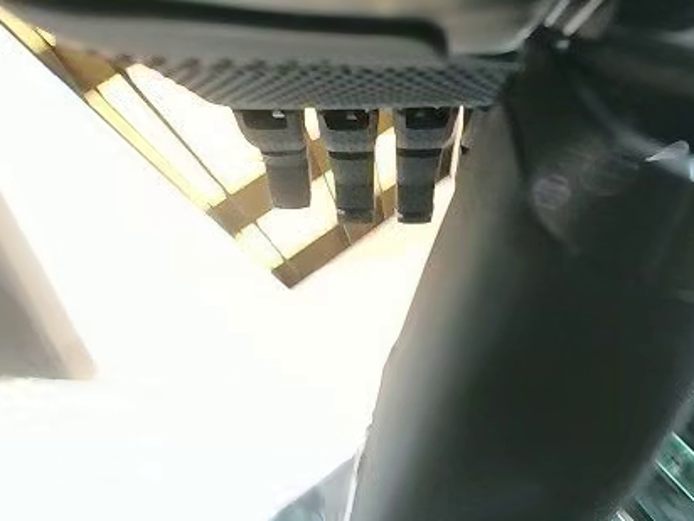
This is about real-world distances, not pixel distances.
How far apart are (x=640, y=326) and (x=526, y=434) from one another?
20mm

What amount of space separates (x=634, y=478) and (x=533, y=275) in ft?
0.11

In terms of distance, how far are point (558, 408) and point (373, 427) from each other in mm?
32

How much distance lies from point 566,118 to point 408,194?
0.346ft

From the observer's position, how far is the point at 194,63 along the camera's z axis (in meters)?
0.07

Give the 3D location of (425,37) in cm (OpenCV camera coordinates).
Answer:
(0.9, -2.4, 5.5)

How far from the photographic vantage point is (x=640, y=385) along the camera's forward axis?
0.06 metres

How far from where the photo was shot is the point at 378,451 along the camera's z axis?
0.260 feet

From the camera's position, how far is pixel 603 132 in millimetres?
49

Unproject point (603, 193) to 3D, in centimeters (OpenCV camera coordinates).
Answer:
(2.6, -0.7, 5.1)

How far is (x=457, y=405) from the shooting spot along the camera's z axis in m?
0.07

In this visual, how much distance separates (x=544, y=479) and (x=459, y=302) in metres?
0.03

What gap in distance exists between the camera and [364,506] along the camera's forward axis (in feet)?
0.28

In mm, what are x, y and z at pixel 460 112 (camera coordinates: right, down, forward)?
(28, -36, 125)

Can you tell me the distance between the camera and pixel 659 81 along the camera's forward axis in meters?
0.05

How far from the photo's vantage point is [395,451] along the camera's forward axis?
0.07m

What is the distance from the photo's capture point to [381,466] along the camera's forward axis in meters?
0.08

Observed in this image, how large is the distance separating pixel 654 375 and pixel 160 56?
6.8 cm
